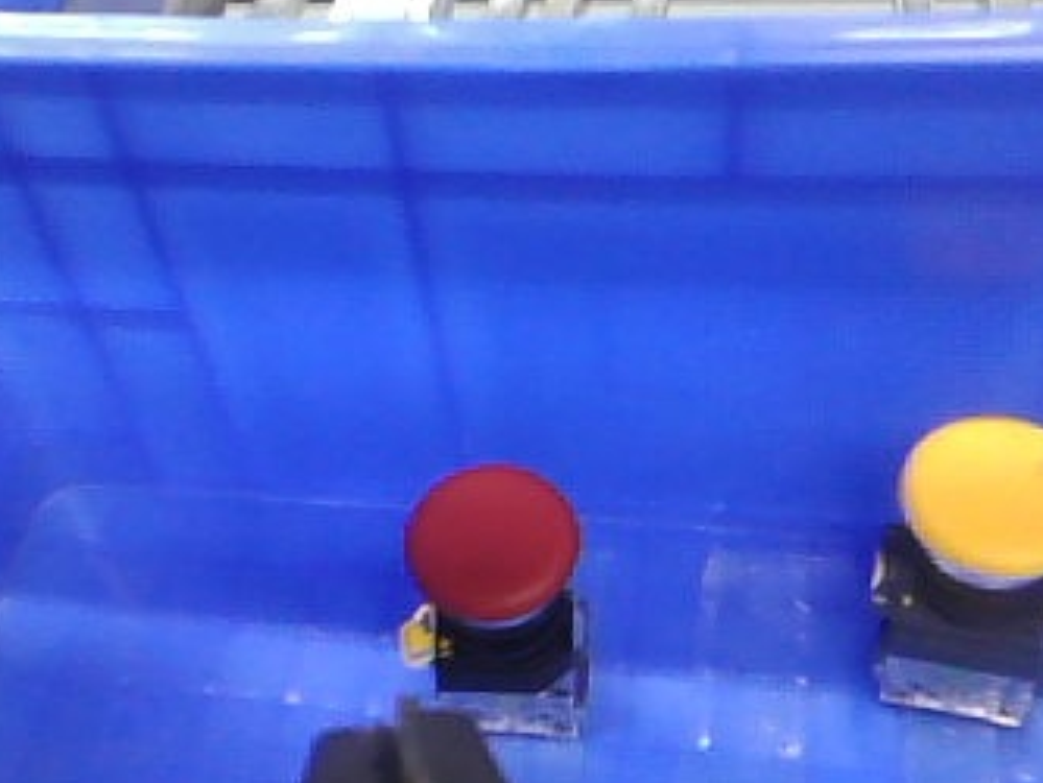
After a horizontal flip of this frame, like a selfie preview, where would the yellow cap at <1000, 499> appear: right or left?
Left

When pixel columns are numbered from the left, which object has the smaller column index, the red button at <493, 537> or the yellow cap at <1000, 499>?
The red button

